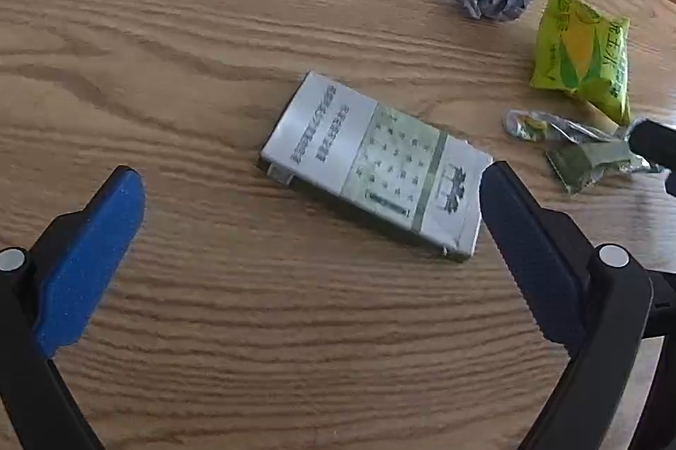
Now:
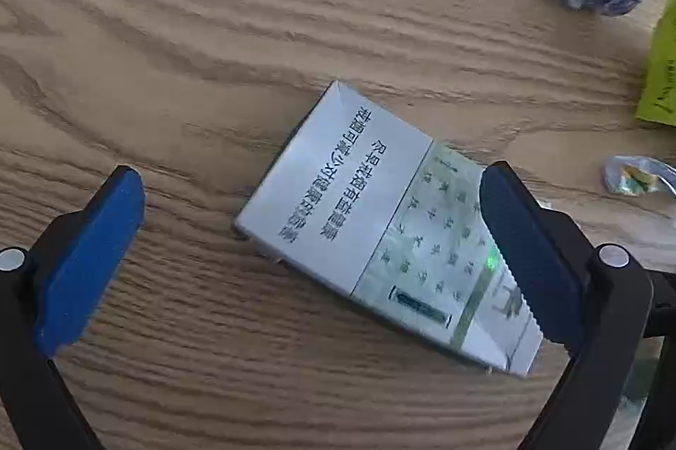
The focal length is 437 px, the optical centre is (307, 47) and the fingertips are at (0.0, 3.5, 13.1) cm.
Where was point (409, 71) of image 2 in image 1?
[358, 67]
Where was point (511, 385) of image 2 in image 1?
[467, 273]
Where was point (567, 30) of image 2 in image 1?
[472, 34]
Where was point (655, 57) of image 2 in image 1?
[541, 44]
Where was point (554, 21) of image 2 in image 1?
[461, 29]
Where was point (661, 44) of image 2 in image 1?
[544, 34]
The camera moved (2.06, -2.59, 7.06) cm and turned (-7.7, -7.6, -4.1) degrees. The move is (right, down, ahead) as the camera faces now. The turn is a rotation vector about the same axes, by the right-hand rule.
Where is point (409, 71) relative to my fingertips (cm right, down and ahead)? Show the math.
Match in image 1: (358, 67)
Lens distortion: small
Without the rotation = (358, 67) rotated by (7.7, 7.6, 4.1) degrees = (419, 14)
Disparity in y = 14 - 71 = -57 px
Pixels from centre = 14 - 47 = -33 px
Depth = (focal length * move down - pixels from centre * move ahead) / disparity = (437 * (-2.59) - (-33) * 7.06) / (-57) = (-1131.83 - (-232.98)) / (-57) = -898.85 / (-57) = 15.8 cm
Right of the camera = (x - centre x) * depth / focal length = (409 - 307) * 15.8 / 437 = 3.7 cm
Down from the camera = (y - centre y) * depth / focal length = (71 - 47) * 15.8 / 437 = 0.9 cm
Offset = (right, down, depth) - fingertips = (3.7, 0.9, 15.8) - (0.0, 3.5, 13.1) = (3.7, -2.6, 2.7) cm
Is that point where the fingertips would close? no
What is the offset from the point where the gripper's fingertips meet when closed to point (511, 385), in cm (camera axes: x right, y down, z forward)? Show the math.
Match in image 1: (467, 273)
Lens distortion: too large to triangulate
Depth ≈ 9.9 cm
Right of the camera ≈ 6.7 cm
Down from the camera ≈ 11.1 cm
Offset = (right, down, depth) - fingertips = (6.7, 11.1, 9.9) - (0.0, 3.5, 13.1) = (6.7, 7.6, -3.2) cm
Is that point where the fingertips would close? no
